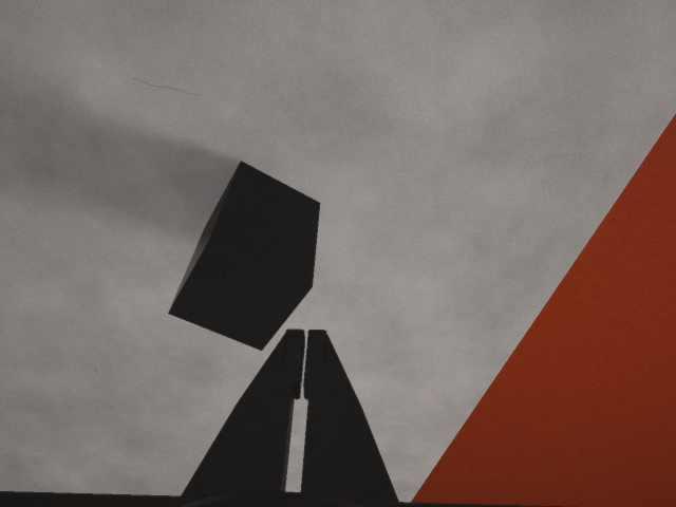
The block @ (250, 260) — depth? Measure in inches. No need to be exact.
Around 6 inches
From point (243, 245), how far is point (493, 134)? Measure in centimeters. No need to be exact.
Around 11 centimeters
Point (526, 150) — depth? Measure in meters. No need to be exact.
Around 0.19 meters
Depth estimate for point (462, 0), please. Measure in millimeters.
Around 158 millimeters
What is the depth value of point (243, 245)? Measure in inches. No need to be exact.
Around 6 inches
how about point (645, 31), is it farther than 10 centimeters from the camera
Yes
